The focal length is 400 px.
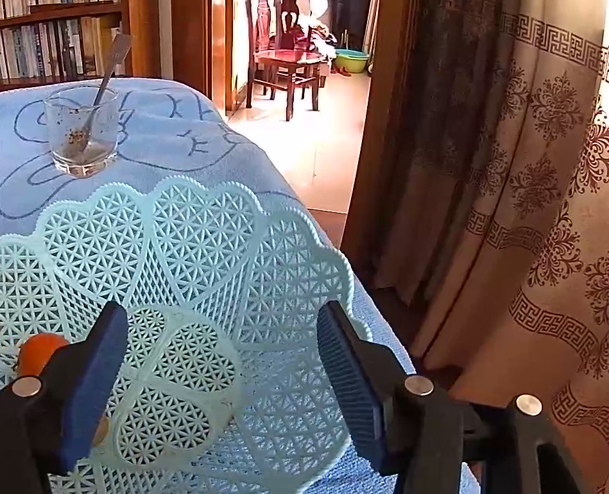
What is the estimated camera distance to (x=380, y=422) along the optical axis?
0.07m

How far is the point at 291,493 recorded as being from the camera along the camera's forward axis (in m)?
0.12

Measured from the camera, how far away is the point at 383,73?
594 mm

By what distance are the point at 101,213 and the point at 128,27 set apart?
3.387ft

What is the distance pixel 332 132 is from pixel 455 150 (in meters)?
1.71

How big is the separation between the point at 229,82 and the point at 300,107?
0.68 metres

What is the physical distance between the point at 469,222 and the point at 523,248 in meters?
0.14

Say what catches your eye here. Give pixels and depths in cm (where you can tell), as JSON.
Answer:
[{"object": "basket", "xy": [197, 239], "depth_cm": 23.1}, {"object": "orange", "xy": [37, 350]}, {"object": "small brownish fruit", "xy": [101, 431]}]

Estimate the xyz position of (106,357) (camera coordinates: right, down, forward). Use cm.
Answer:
(-4.9, 3.0, 8.9)

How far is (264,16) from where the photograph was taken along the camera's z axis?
2491 millimetres

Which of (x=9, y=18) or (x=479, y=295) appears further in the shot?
(x=9, y=18)

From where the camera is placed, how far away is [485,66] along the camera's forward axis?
781 mm

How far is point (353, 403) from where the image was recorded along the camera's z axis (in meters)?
0.09

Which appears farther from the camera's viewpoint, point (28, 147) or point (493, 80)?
point (493, 80)

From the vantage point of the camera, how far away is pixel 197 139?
383 mm

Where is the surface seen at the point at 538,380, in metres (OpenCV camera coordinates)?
(0.442, 0.248, 0.604)

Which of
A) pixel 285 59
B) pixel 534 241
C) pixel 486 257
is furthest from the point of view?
pixel 285 59

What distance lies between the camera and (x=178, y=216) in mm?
230
